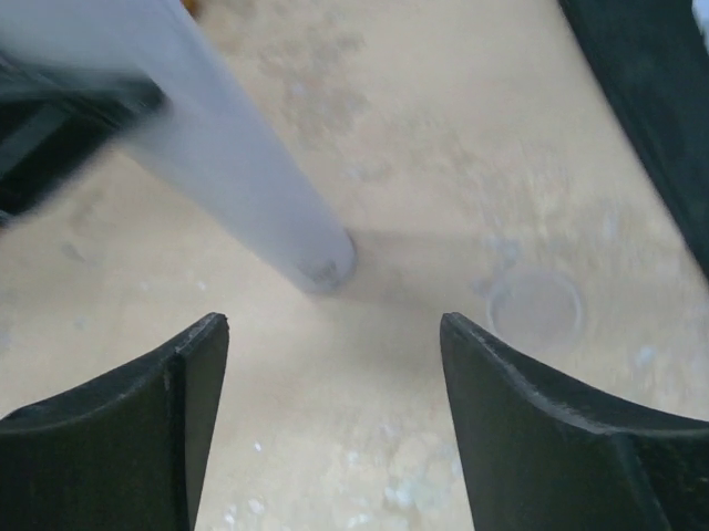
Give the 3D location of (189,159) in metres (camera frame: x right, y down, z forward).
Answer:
(-0.079, -0.050, 0.228)

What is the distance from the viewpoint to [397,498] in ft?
1.135

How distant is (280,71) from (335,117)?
4.03 inches

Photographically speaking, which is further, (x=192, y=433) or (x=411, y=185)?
(x=411, y=185)

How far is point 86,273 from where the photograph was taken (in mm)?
514

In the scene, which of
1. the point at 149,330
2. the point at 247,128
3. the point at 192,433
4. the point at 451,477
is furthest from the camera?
the point at 149,330

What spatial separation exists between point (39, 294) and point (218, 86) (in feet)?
1.446

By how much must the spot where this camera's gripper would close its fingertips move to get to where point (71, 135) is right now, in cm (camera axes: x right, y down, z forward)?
(-9.9, -6.6, 2.5)

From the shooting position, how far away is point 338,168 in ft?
1.527

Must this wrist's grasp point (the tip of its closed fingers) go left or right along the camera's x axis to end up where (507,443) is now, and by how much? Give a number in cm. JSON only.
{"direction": "right", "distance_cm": 3.5}

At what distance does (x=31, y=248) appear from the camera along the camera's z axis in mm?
555

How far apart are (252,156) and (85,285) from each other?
35.7 cm

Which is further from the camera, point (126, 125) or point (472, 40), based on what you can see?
point (472, 40)

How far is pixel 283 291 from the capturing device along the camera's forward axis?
43.5cm

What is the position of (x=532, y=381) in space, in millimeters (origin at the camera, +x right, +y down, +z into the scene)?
(34, 22, 92)

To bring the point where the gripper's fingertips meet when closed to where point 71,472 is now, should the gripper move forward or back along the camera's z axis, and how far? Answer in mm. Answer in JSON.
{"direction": "back", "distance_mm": 89}

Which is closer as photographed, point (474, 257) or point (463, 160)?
point (474, 257)

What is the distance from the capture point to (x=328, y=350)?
0.402 metres

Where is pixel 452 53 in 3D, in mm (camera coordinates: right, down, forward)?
(95, -208, 476)

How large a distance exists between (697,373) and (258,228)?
0.302 meters

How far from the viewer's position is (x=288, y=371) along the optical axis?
40.6 centimetres

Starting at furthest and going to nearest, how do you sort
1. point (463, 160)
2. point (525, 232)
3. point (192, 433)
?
point (463, 160) → point (525, 232) → point (192, 433)

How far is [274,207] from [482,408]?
8.27 inches

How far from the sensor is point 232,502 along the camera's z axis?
0.379m

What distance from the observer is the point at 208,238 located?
1.582ft

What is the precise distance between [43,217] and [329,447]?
45.5 centimetres

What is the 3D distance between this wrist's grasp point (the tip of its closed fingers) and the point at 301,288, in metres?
0.264
